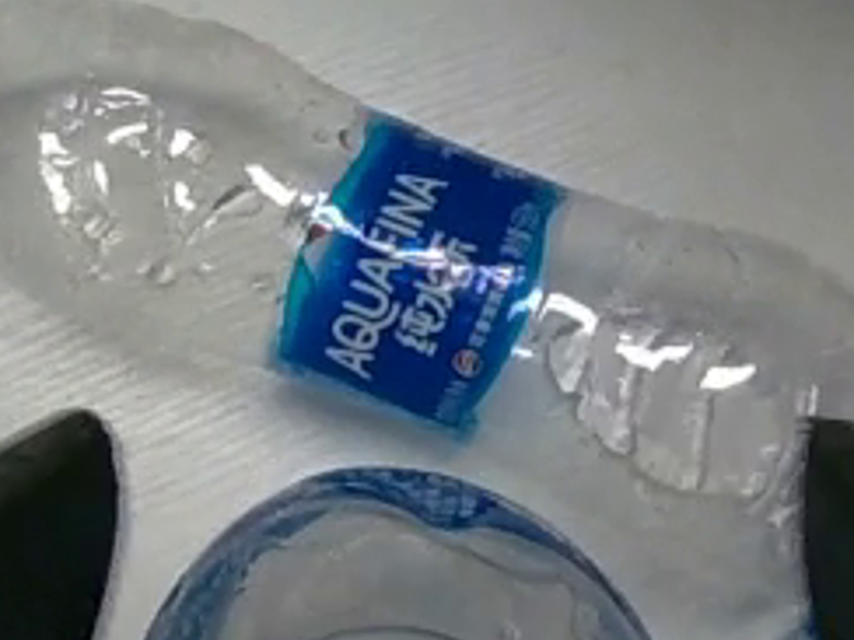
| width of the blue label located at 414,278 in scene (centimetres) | 4.2 |
